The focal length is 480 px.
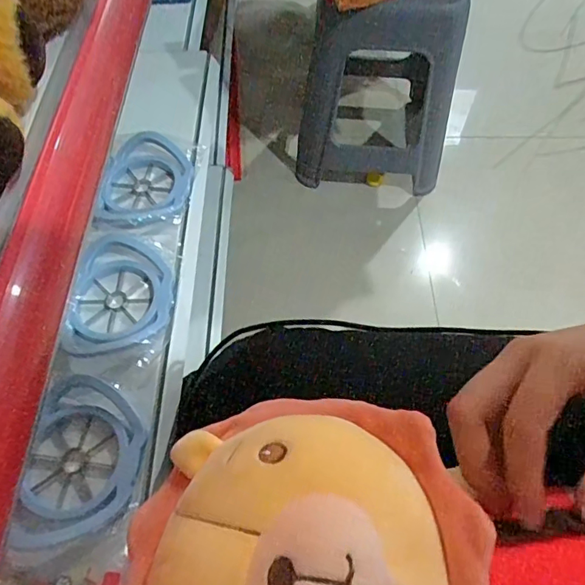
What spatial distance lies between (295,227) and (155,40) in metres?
0.559

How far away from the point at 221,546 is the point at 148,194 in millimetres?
603

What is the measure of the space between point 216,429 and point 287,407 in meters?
0.040

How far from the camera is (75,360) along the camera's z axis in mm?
554

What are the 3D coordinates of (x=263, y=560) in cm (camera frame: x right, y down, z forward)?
(-1.0, 9.5, 17.1)

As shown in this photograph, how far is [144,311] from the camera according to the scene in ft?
1.982

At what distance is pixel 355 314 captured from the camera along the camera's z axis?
3.804 feet

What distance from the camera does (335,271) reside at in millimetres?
1342

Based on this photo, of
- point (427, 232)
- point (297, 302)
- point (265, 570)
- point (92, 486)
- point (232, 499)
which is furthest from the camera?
point (297, 302)

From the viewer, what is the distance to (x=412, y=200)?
129.4 centimetres

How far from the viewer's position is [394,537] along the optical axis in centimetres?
18.6

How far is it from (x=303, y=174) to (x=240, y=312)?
0.455 m

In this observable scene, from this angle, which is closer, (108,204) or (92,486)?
(92,486)

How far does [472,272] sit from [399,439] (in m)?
0.973

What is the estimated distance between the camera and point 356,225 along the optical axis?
130.4 centimetres

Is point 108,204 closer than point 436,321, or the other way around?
point 108,204

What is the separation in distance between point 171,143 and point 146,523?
0.613m

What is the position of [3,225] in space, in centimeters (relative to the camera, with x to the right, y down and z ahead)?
(-15.8, -3.7, 26.4)

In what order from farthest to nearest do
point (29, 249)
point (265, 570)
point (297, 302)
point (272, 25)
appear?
point (272, 25) > point (297, 302) > point (29, 249) > point (265, 570)

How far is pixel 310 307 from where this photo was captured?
139.9 centimetres

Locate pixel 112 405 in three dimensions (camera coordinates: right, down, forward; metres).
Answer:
(-0.198, 0.124, 0.531)

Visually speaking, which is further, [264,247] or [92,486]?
[264,247]

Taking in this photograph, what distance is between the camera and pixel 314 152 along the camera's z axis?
1.386 meters
